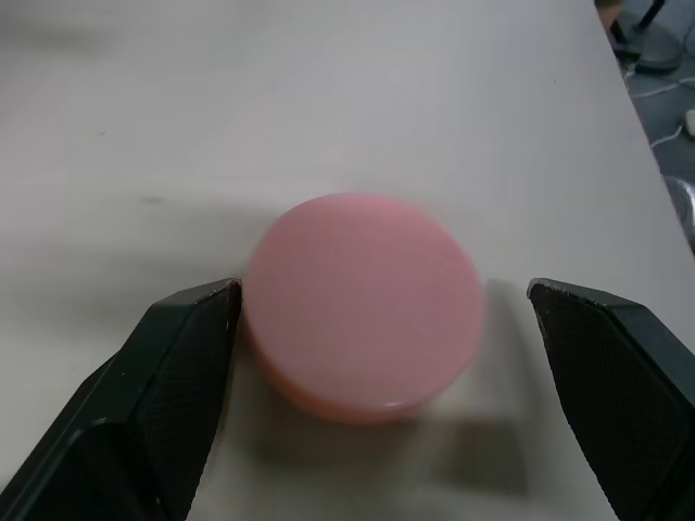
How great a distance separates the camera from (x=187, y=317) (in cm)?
7.1

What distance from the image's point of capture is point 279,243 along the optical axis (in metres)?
0.09

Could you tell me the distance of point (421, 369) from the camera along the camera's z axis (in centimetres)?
7.5

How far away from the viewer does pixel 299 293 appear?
8.1 cm

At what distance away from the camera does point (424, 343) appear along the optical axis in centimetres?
7.8

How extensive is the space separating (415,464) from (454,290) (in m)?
0.04

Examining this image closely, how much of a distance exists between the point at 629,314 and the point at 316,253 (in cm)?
5.7

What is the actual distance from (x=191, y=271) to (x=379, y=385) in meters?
0.06

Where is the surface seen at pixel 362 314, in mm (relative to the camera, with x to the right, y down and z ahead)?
(3, 10, 80)

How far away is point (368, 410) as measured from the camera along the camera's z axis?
71 millimetres

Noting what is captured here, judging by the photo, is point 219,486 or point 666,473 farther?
point 219,486

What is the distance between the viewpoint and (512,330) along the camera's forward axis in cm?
10.6

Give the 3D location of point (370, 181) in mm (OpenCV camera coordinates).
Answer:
(7, -24, 133)

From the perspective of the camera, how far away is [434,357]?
0.08 meters

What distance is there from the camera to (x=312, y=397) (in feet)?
0.23

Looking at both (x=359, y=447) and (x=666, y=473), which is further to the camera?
(x=359, y=447)

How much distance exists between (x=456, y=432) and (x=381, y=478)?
0.75 inches

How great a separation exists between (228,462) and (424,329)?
0.156ft

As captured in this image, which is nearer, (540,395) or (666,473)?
(666,473)

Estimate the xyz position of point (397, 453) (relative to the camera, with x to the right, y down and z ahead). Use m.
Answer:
(0.010, 0.041, 0.090)
